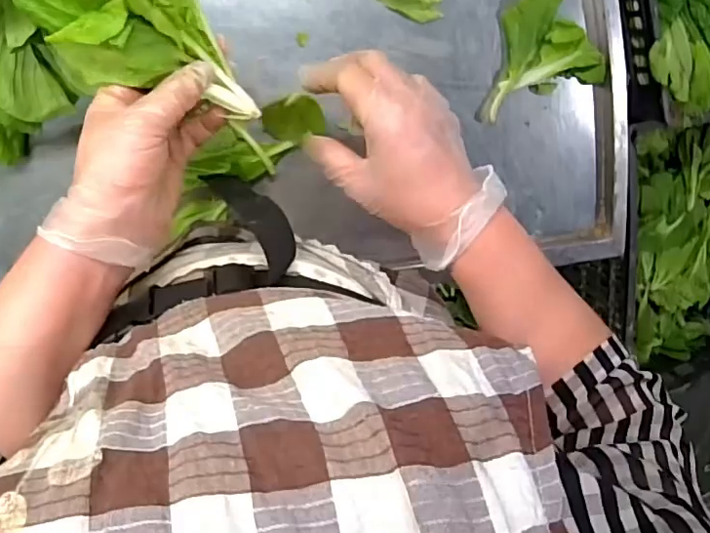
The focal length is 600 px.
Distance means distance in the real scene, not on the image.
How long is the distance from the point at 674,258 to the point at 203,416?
2.965 ft

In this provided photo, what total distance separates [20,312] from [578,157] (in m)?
0.500

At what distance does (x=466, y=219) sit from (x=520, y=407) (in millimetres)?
155

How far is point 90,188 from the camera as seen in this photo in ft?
1.039

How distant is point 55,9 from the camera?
0.999ft

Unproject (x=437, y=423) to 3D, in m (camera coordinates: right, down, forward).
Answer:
(0.033, 0.059, 0.222)

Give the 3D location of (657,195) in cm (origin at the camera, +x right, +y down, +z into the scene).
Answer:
(49.9, -10.6, 87.8)

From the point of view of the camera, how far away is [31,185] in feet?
1.533

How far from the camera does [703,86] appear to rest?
2.174 feet

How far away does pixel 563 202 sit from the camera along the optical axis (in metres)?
0.561

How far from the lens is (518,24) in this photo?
0.501 meters

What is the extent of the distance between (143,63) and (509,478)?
295mm

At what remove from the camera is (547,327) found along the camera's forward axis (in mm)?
375

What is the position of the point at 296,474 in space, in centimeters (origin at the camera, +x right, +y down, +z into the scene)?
(-1.9, 7.5, 20.7)

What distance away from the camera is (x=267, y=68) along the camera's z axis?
0.485m

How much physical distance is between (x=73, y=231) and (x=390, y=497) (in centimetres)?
22.5

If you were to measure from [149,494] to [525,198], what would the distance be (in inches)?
17.92

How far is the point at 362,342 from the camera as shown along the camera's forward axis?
0.266m
